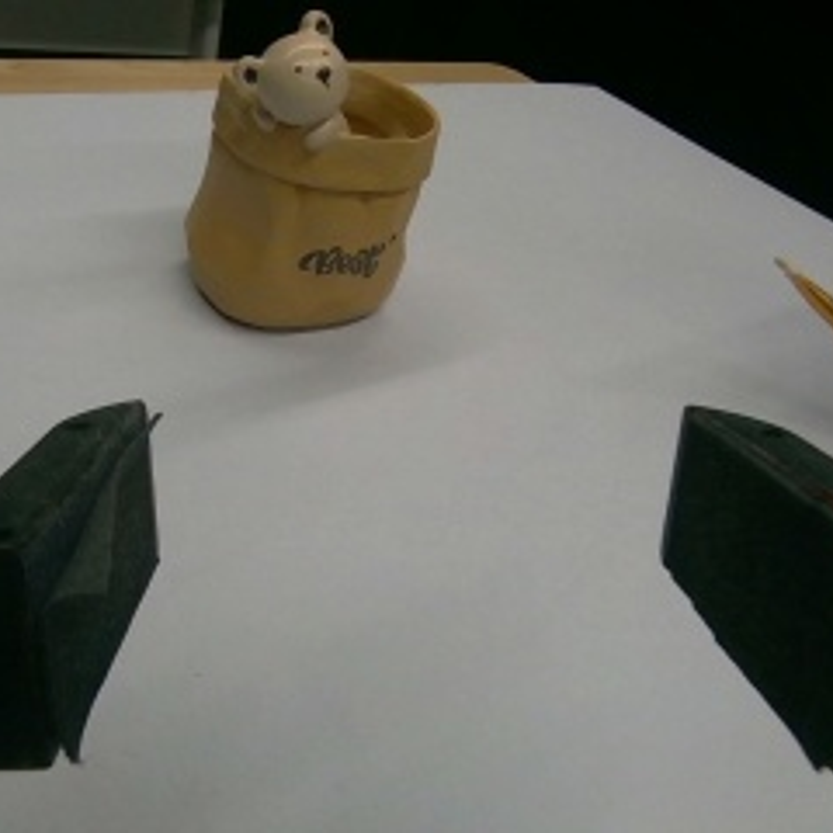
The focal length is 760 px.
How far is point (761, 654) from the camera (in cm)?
8.2
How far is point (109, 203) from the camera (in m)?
0.331
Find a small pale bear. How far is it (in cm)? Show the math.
Location: (296, 81)
Endpoints: (254, 107), (346, 65)
Size in the image = sqrt((346 - 254)**2 + (107 - 65)**2) = 101 px
Physical size ~ 3.0 cm
Depth = focal length * physical size / size in the image = 760 * 3.0 / 101 = 22.6 cm
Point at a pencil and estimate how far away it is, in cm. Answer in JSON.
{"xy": [824, 303], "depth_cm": 28.2}
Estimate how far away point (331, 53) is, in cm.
22.2
